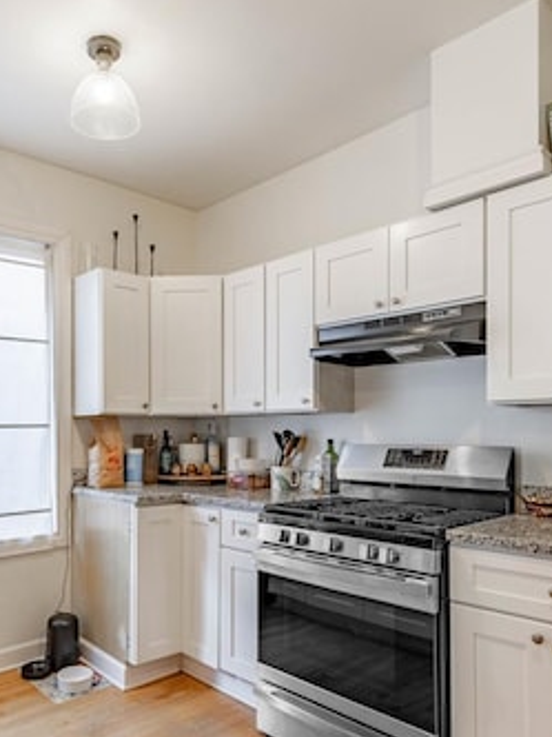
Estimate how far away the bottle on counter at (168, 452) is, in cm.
369.9
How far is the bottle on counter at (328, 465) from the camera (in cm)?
309.6
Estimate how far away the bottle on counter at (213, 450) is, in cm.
371.7
